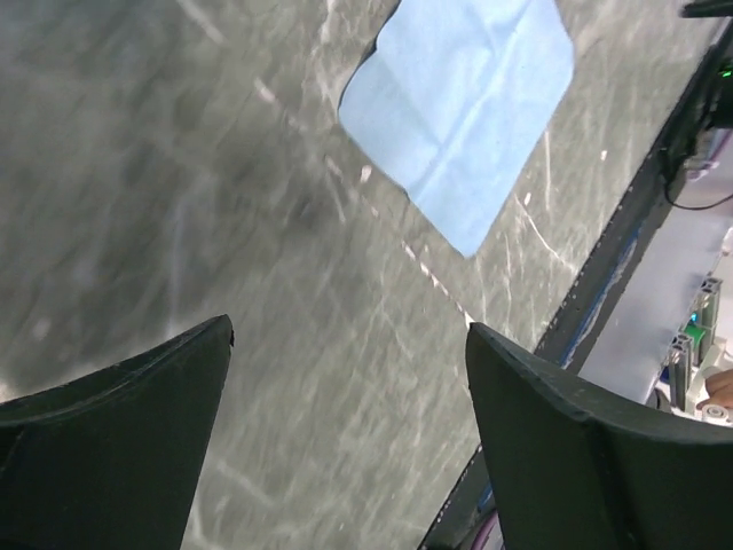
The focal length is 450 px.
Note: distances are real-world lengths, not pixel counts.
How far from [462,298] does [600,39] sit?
0.191m

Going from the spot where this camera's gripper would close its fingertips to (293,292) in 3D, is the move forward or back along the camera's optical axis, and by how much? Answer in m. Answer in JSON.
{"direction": "forward", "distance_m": 0.038}

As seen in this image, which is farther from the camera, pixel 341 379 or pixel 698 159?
pixel 698 159

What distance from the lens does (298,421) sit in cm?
21.4

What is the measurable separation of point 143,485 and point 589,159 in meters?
0.346

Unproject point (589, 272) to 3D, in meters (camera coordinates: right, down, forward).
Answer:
(0.201, -0.005, 0.399)

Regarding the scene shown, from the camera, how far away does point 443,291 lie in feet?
0.855

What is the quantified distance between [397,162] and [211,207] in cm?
8.8

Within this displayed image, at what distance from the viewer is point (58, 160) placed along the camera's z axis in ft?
0.393

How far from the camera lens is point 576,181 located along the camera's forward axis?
32.9cm

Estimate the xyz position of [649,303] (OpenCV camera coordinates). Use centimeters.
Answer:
(37.1, 3.3, 57.9)

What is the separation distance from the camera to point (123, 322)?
0.475 feet

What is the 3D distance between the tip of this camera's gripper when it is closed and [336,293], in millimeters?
56

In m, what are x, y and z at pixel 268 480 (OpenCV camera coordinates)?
(-0.046, 0.097, 0.214)

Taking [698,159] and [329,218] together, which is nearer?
[329,218]

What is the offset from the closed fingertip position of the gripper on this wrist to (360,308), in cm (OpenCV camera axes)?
(0.4, -0.3, 6.9)

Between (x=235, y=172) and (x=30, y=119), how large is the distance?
0.058 m

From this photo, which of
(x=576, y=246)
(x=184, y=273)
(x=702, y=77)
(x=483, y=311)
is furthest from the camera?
(x=702, y=77)

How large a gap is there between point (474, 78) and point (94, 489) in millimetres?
220

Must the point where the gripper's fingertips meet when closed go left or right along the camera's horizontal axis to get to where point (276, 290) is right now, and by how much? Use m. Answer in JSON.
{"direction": "left", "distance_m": 0.030}

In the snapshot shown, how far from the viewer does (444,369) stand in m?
0.290

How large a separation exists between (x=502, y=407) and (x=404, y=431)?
18.5 centimetres

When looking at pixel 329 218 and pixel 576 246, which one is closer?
pixel 329 218

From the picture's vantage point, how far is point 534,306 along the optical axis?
1.143ft

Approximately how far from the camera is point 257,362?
0.186 m

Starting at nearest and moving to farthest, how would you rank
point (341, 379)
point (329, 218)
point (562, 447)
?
point (562, 447) → point (329, 218) → point (341, 379)

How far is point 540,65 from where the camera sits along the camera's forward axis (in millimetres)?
251
